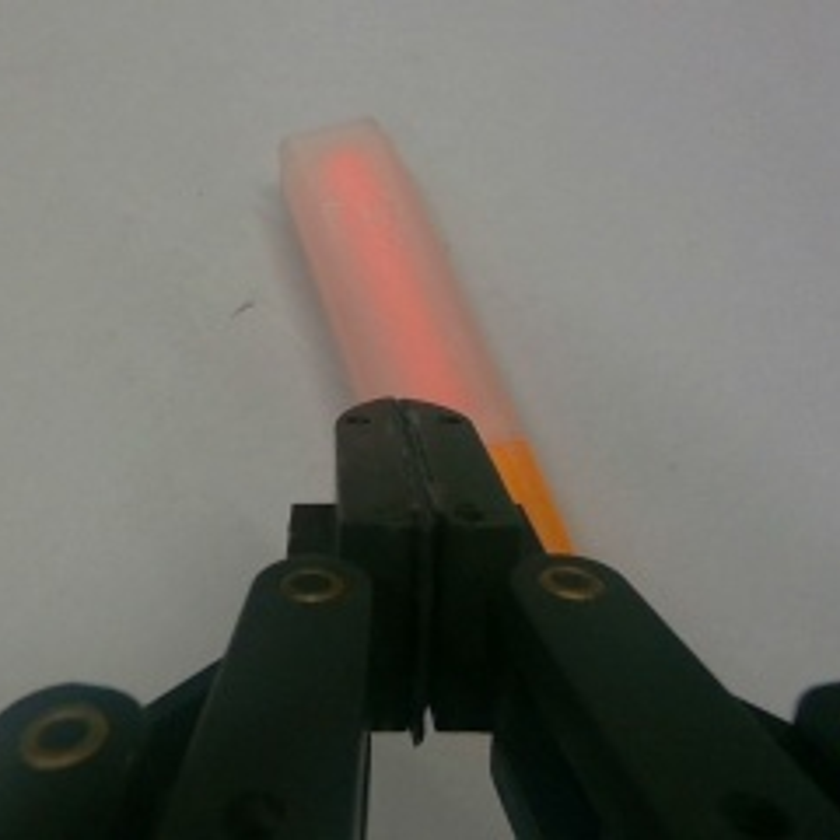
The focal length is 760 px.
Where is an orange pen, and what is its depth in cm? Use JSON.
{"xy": [404, 299], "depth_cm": 14.8}
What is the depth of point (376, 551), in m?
0.077
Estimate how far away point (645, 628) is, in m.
0.065
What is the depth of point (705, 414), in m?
0.153
